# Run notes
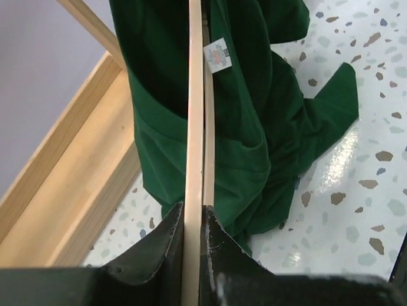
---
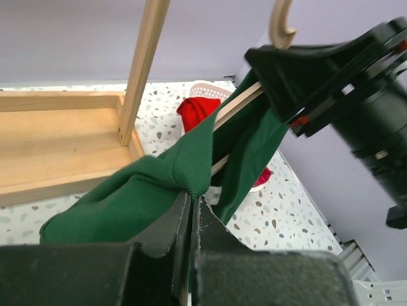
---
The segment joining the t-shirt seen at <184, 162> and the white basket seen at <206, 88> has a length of 25.9in.
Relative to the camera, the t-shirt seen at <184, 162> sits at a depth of 6.1in.
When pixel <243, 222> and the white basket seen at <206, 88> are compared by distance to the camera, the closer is pixel <243, 222>.
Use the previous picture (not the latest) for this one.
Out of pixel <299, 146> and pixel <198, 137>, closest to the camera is pixel <198, 137>.
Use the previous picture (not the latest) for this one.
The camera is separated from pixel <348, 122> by 15.7in.
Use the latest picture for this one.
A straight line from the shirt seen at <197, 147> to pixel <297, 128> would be 4.1in long.
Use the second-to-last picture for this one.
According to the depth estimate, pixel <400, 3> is 17.7in from the camera.
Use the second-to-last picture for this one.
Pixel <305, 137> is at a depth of 15.2in.
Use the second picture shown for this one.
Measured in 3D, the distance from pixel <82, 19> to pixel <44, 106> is 8.6in.
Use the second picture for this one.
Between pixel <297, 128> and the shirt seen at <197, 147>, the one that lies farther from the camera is pixel <297, 128>.
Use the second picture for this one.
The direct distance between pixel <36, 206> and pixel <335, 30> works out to 33.9in.
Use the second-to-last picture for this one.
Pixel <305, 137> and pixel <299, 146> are 0.8in apart.
